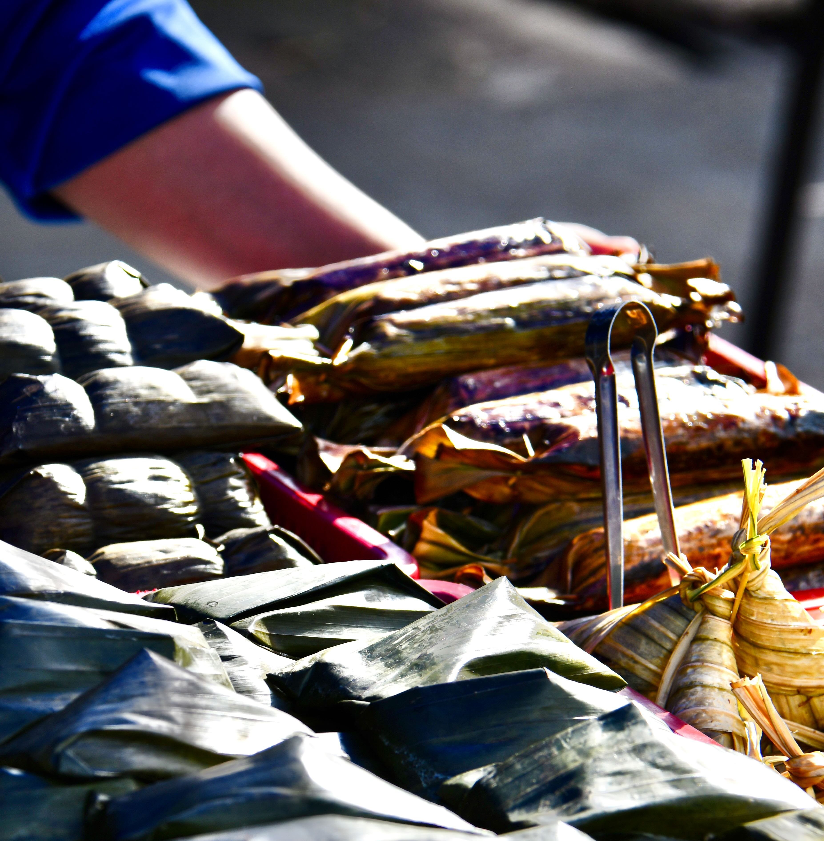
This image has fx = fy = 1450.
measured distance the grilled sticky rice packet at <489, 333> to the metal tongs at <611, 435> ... 15cm
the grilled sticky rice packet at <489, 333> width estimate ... 3cm
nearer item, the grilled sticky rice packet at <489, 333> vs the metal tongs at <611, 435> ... The metal tongs
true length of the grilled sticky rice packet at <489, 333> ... 20cm
